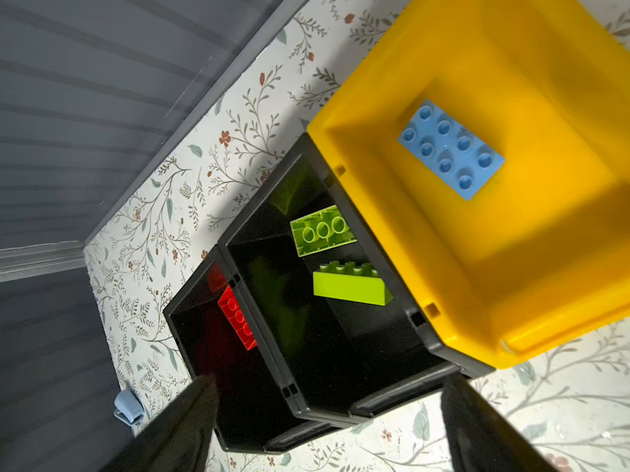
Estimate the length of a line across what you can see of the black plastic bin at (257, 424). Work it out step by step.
Physical span: about 18.1 cm
Edges: (181, 288), (287, 449)
Span in the image = sqrt((287 - 181)^2 + (449 - 288)^2) = 193 px
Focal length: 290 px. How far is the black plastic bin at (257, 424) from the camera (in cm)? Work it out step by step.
Depth = focal length * physical span / span in the image = 290 * 18.1 / 193 = 27.2 cm
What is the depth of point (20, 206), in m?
0.44
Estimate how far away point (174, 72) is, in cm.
32.7
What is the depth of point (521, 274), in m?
0.19
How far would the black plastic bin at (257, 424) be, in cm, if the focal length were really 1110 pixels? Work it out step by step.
Depth = focal length * physical span / span in the image = 1110 * 18.1 / 193 = 104.1 cm
